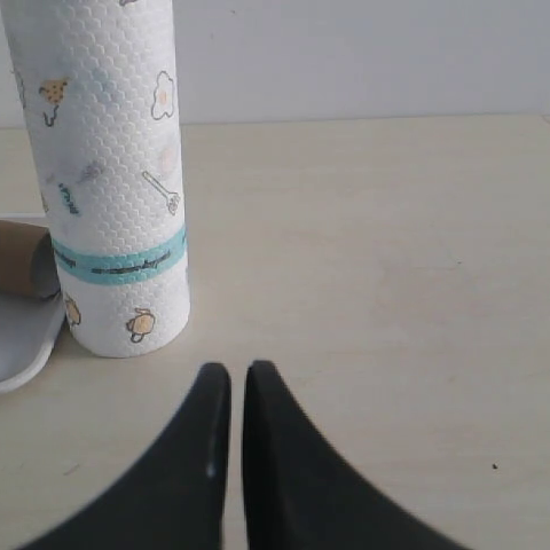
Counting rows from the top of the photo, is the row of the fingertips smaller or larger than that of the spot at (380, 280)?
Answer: larger
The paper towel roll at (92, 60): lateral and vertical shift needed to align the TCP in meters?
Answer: 0.067 m left, then 0.063 m up
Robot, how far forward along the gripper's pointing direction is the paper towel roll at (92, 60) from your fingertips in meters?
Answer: 0.177 m
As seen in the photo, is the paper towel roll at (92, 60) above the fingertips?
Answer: yes
